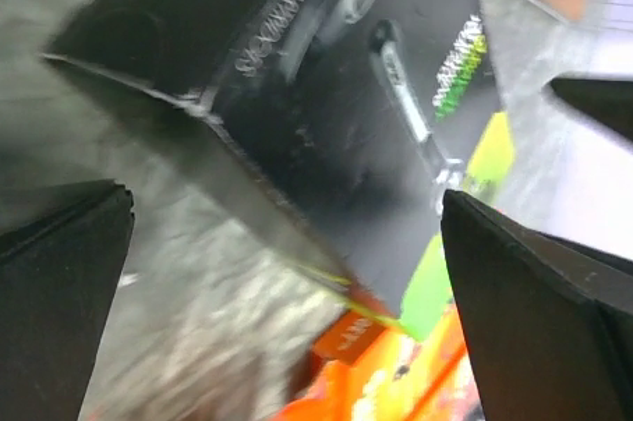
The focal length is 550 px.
Q1. what is distance of the dark box @ column 299, row 6 to the camera
Report lengths in inches.
A1. 4.2

Q2. Estimate how far the orange pack @ column 388, row 399 sits to the left or right of the gripper tips. Report lengths in inches. Use signs: + is right.
A2. 2.1

Q3. how much do we shift the wrist sideways to center the fingers on the dark box @ column 299, row 6
Report lengths in inches. Positive means right.
A3. 0.2

